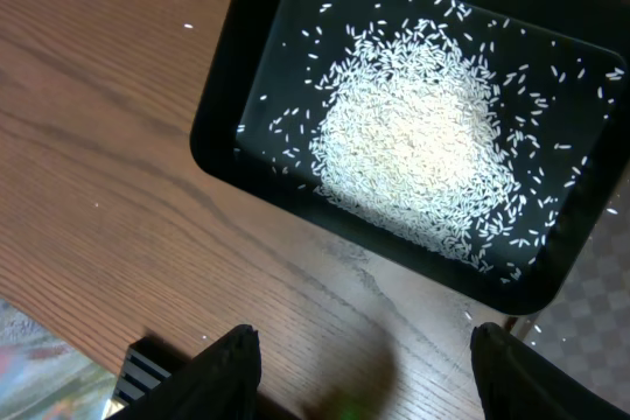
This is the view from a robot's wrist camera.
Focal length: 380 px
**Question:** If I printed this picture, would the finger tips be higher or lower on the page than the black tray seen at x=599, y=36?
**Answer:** lower

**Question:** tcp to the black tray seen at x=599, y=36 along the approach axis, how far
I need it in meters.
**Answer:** 0.186 m

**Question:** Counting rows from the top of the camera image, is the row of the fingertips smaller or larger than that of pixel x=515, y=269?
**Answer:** larger

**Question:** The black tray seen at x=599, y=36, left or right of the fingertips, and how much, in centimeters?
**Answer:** right by 14.7 cm

